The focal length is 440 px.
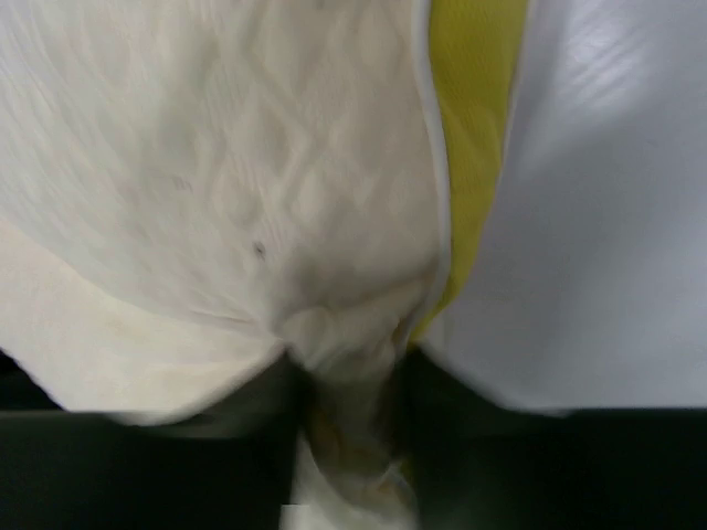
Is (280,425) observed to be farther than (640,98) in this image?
No

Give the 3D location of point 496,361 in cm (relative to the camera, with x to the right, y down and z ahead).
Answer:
(5.5, 3.7, 16.5)

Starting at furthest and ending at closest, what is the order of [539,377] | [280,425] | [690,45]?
[539,377] → [690,45] → [280,425]

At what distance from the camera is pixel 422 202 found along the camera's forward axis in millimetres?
112

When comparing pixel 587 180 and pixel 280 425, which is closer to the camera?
pixel 280 425

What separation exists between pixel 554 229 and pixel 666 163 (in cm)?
3.4

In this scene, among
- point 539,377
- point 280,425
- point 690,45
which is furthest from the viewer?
point 539,377

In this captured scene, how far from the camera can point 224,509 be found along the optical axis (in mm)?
51

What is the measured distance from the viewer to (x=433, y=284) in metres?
0.114

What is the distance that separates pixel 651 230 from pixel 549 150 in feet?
0.123

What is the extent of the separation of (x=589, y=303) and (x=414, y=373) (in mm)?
78

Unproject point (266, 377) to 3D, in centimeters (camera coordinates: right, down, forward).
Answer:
(-1.9, 2.5, 9.5)

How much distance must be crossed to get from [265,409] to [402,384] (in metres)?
0.037

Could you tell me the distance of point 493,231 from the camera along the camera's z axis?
14.7 centimetres

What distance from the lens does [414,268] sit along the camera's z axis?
11.4 centimetres

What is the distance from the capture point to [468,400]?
80 mm

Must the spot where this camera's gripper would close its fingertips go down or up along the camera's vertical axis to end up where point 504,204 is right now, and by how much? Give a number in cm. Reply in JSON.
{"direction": "up", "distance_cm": 4.3}

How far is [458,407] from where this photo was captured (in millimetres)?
76

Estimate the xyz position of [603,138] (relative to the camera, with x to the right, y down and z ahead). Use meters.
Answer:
(0.071, -0.036, 0.120)

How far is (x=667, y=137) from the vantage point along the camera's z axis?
0.369 ft

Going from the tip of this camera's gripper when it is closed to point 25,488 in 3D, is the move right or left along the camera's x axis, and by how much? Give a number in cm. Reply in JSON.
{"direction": "left", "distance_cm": 2.0}

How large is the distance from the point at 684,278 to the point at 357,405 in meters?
0.103

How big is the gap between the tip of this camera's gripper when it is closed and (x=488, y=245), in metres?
0.057

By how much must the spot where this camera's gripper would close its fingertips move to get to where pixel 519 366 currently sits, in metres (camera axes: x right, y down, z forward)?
(0.065, 0.015, 0.014)

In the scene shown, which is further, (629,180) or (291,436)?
(629,180)

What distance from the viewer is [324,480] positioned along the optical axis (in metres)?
0.115

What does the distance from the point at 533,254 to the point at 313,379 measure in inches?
3.34
